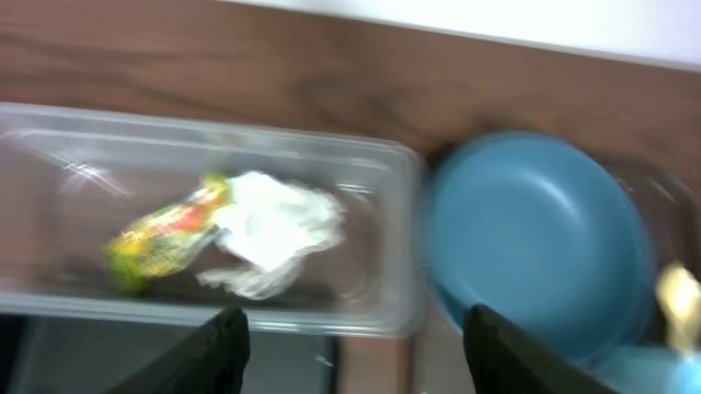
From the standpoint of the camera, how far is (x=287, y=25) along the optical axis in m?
0.390

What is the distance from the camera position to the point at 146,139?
284 mm

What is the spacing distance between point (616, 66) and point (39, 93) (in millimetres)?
628

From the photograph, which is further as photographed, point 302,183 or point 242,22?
point 242,22

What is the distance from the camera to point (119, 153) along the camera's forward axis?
31.8 cm

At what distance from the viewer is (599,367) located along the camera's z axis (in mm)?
281

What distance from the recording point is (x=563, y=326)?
0.322 m

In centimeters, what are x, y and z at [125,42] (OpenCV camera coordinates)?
(-23.8, -16.3, 36.8)

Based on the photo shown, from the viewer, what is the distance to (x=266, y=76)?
0.373 meters

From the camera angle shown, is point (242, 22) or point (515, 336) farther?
point (242, 22)

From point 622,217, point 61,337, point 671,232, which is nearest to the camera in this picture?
point 61,337

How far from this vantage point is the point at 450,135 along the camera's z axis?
376 mm

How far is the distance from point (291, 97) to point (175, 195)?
0.149m

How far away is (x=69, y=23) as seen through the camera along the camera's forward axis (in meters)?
0.367

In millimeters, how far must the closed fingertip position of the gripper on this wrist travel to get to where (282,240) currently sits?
198

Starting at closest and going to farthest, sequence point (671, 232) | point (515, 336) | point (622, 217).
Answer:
1. point (515, 336)
2. point (622, 217)
3. point (671, 232)

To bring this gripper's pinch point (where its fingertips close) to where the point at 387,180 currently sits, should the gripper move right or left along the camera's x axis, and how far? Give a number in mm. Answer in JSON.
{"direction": "right", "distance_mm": 29}

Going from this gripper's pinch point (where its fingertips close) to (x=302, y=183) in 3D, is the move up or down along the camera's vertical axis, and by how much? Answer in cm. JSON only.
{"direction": "up", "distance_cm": 4.6}

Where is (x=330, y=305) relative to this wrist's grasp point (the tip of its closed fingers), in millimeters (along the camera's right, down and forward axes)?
(-20, 65, 228)

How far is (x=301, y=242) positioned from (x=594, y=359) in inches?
10.06

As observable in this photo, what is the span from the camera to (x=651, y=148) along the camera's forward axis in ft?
1.290

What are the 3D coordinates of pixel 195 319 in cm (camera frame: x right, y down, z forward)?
(-11.1, 8.5, 24.8)

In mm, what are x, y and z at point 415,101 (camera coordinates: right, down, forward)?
(67, -104, 381)

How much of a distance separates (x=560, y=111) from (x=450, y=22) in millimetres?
157

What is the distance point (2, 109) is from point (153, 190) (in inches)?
4.60

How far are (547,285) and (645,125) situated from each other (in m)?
0.229
